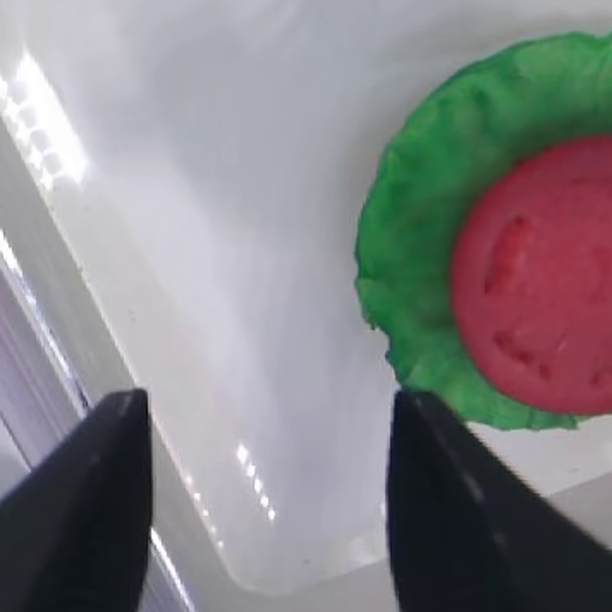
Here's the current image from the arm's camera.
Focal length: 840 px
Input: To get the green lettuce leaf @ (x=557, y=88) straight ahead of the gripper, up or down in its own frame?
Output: up
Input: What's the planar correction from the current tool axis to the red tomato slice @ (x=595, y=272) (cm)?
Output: right: 9.0 / down: 2.5
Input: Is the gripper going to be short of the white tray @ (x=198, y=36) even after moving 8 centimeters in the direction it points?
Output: Yep.
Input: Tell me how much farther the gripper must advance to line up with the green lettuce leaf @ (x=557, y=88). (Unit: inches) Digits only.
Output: 4.8
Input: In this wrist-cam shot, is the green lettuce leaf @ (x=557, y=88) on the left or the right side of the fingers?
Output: right
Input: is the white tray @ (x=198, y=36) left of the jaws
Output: Yep.
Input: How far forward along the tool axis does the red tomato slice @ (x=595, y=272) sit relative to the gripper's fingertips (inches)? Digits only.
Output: 4.3
